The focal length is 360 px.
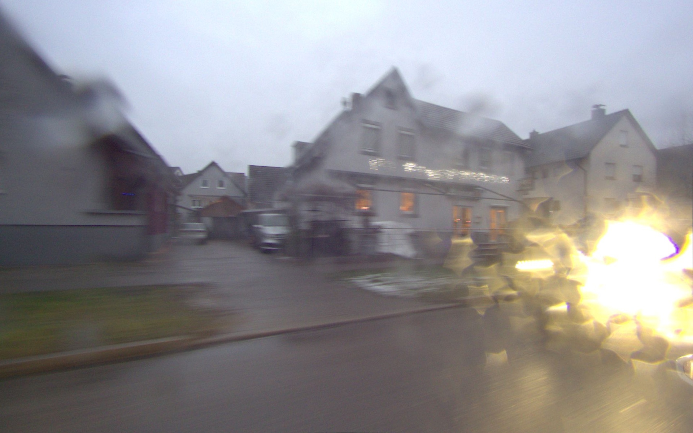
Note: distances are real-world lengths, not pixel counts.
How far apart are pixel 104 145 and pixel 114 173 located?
2064mm

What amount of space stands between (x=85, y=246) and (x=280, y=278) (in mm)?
7423

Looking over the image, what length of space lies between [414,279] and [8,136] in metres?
12.5

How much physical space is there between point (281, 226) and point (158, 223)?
6.62 meters

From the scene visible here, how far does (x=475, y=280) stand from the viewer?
8231 millimetres

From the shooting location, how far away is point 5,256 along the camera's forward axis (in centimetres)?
1061

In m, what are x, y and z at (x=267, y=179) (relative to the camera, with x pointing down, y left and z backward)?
(-4.86, 10.49, -45.98)

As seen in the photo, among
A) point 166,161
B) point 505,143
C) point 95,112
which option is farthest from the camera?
point 166,161

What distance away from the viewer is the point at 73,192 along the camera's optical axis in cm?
1143

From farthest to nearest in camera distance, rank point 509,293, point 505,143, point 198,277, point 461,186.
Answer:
point 505,143 > point 461,186 > point 198,277 > point 509,293

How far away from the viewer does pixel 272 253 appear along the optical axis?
1408 centimetres

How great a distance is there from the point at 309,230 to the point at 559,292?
8.23 meters

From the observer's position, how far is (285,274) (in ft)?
30.7

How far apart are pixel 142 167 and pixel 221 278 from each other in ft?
31.3

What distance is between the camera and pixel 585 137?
29.1m

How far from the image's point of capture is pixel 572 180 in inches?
1179

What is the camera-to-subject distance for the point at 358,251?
13.6 metres

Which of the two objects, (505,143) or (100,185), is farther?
(505,143)

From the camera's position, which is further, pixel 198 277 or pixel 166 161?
pixel 166 161

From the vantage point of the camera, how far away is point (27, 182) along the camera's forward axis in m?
10.8

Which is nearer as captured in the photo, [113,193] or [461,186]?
[113,193]

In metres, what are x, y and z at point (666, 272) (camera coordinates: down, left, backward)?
(0.80, -4.91, -5.50)

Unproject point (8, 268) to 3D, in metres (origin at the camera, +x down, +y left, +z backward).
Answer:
(1.39, 10.04, -10.49)
